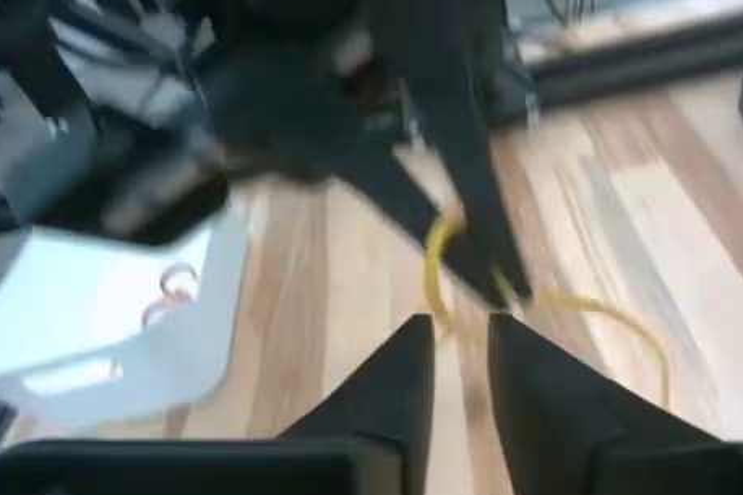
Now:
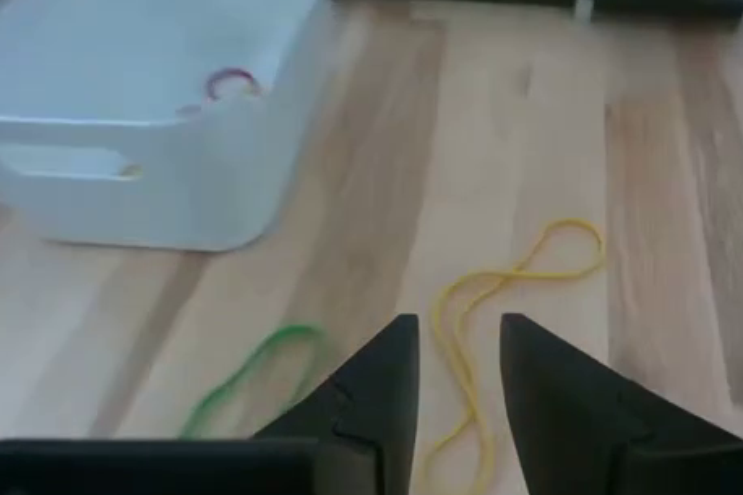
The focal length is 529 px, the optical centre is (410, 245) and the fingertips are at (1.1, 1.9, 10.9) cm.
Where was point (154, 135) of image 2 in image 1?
[130, 344]
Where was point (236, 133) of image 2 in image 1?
[184, 328]
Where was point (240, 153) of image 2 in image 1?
[189, 335]
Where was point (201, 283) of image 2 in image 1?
[187, 425]
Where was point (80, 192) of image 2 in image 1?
[86, 393]
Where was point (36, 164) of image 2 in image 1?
[53, 385]
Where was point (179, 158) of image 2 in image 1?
[150, 353]
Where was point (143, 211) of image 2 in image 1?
[133, 392]
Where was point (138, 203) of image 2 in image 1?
[128, 388]
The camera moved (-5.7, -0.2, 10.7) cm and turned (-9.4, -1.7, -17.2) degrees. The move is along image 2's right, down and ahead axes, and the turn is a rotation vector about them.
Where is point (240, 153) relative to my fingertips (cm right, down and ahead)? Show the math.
Match in image 1: (189, 335)
Lens distortion: small, but the point shifts too little to triangulate reliably
Estimated depth ≈ 21.0 cm
Right of the camera = (x - centre x) * depth / focal length = (240 - 410) * 21.0 / 529 = -6.7 cm
Down from the camera = (y - centre y) * depth / focal length = (153 - 245) * 21.0 / 529 = -3.7 cm
Offset = (right, down, depth) - fingertips = (-6.7, -3.7, 21.0) - (1.1, 1.9, 10.9) = (-7.8, -5.6, 10.1) cm
If I closed now, would that point be between the fingertips? no
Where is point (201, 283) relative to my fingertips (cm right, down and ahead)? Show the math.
Match in image 1: (187, 425)
Lens distortion: small, but the point shifts too little to triangulate reliably
Estimated depth ≈ 23.7 cm
Right of the camera = (x - centre x) * depth / focal length = (201 - 410) * 23.7 / 529 = -9.4 cm
Down from the camera = (y - centre y) * depth / focal length = (283 - 245) * 23.7 / 529 = 1.7 cm
Offset = (right, down, depth) - fingertips = (-9.4, 1.7, 23.7) - (1.1, 1.9, 10.9) = (-10.5, -0.2, 12.8) cm
If I closed now, would that point be between the fingertips? no
